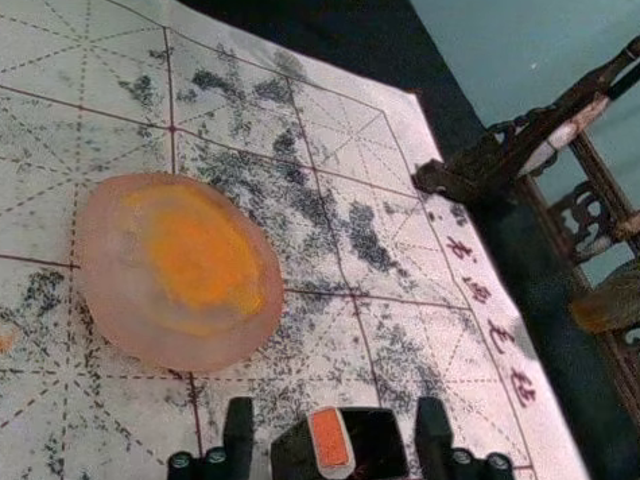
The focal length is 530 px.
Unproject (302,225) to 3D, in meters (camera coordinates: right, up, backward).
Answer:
(-0.011, 0.008, -0.318)

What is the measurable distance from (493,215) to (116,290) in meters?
0.340

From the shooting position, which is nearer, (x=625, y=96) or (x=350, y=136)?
(x=350, y=136)

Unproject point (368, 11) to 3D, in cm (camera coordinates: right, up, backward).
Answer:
(5.4, 25.4, -59.4)

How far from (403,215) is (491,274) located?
0.269 feet

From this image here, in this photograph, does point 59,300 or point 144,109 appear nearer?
point 59,300

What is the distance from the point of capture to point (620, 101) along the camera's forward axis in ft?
1.518

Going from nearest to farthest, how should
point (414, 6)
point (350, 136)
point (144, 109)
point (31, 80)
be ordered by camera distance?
point (31, 80)
point (144, 109)
point (350, 136)
point (414, 6)

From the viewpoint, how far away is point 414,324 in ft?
1.039

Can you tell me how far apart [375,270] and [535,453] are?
0.462 ft

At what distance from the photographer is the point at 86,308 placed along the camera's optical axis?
0.215 metres

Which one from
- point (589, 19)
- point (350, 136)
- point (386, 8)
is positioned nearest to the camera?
point (350, 136)

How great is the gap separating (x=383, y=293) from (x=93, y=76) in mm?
207

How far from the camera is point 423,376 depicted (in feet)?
0.972

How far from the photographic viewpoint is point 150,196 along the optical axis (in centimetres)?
24.9

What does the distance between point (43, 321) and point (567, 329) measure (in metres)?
0.362

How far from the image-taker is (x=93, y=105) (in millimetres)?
283

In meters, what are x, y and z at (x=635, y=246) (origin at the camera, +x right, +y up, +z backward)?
(0.186, -0.004, -0.314)

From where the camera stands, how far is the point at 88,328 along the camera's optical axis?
0.689 ft

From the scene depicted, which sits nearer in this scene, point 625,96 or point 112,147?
point 112,147

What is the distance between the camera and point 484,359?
1.084 feet

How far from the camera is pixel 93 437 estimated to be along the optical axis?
0.613ft

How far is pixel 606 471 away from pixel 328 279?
216 mm
